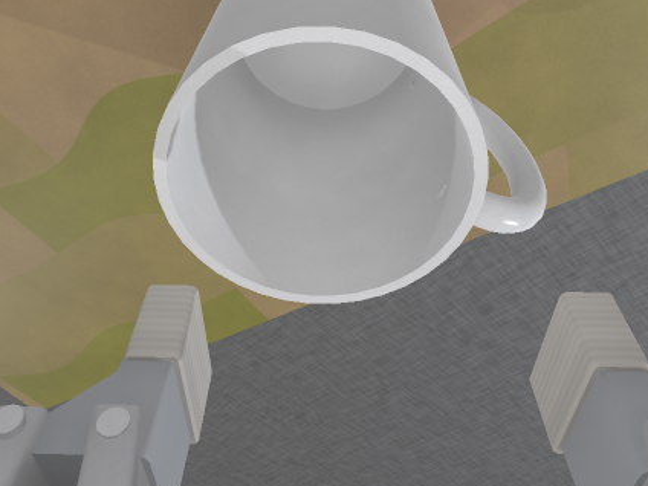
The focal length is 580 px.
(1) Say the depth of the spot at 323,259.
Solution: approximately 16.3 centimetres
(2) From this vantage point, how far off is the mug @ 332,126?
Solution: approximately 21.9 centimetres
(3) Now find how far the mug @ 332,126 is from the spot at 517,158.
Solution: approximately 7.1 centimetres
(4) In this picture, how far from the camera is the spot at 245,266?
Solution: approximately 15.2 centimetres
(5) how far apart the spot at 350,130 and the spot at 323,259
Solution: approximately 7.0 centimetres
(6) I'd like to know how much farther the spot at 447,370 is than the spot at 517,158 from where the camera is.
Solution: approximately 16.4 centimetres
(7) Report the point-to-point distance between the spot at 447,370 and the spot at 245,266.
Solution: approximately 22.6 centimetres
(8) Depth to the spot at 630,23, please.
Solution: approximately 21.0 centimetres
